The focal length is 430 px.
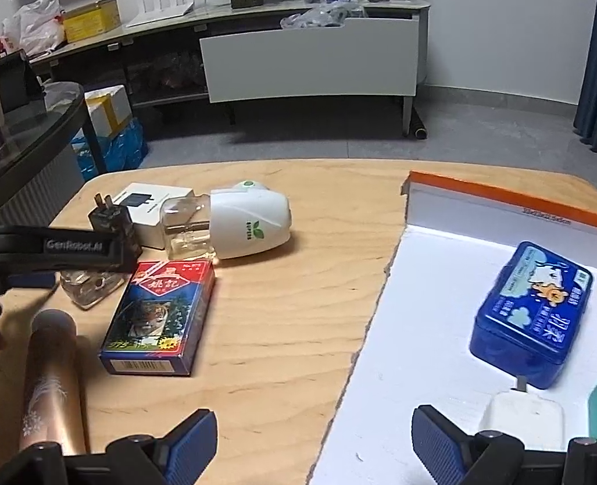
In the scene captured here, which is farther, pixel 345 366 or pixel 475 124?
pixel 475 124

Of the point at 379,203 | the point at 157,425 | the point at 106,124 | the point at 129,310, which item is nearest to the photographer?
the point at 157,425

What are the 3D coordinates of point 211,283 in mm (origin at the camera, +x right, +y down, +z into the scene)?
(-61, 28, 300)

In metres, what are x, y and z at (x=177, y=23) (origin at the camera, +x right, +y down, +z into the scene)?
(-0.372, -0.689, 1.190)

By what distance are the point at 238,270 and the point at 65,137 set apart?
0.381 meters

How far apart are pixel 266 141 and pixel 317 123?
202mm

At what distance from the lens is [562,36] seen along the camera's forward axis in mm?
1316

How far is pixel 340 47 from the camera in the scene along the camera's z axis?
110.5 centimetres

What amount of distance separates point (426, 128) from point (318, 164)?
1.110m

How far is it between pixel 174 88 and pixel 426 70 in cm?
93.6

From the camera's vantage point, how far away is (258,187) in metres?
0.323

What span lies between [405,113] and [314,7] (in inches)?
17.15

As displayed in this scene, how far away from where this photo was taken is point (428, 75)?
5.140 feet

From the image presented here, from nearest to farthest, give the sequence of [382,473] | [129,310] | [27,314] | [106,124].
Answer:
1. [382,473]
2. [129,310]
3. [27,314]
4. [106,124]

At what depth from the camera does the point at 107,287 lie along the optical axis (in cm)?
30.7

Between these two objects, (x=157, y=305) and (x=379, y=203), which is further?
(x=379, y=203)

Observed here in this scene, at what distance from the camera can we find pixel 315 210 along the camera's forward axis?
0.371 meters

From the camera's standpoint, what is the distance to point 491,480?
0.065 m

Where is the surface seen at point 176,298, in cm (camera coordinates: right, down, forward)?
(-7.8, 3.4, 26.9)

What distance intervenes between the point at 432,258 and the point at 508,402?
14.1cm

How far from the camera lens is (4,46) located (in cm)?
120.8

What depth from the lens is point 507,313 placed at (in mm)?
215

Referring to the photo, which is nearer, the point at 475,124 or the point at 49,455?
the point at 49,455
